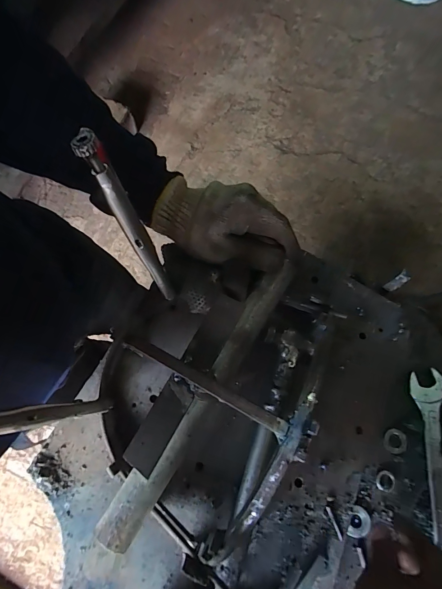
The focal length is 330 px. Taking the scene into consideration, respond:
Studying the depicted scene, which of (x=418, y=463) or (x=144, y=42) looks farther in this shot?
(x=144, y=42)

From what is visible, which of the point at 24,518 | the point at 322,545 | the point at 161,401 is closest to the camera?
the point at 161,401

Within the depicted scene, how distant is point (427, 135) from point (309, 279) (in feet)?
4.905

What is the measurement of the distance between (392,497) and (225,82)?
5.540 ft

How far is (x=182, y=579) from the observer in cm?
29.9

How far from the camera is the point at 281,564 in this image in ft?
0.982

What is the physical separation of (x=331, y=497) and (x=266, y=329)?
169mm

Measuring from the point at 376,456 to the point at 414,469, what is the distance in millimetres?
39

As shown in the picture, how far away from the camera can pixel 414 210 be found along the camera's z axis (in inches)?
51.17

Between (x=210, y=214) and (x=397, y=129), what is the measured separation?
5.069 feet

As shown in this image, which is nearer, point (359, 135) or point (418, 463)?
point (418, 463)

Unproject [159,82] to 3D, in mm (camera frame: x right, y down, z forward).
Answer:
(-287, -994, 1551)

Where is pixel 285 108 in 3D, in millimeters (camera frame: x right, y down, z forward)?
(288, -827, 1475)

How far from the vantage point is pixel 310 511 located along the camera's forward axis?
0.312m

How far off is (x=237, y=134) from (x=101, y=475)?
144.9 cm

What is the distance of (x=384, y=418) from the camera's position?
34.7cm

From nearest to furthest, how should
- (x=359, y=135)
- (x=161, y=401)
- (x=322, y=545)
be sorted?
1. (x=161, y=401)
2. (x=322, y=545)
3. (x=359, y=135)

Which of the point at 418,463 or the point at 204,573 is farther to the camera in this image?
the point at 418,463

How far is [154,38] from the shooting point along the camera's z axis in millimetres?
1645

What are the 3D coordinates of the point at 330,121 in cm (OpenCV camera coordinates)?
(47.8, -75.6, 144.5)

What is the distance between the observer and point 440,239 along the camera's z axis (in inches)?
50.41

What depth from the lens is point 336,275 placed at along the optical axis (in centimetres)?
37.6

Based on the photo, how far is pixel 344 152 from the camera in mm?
1404
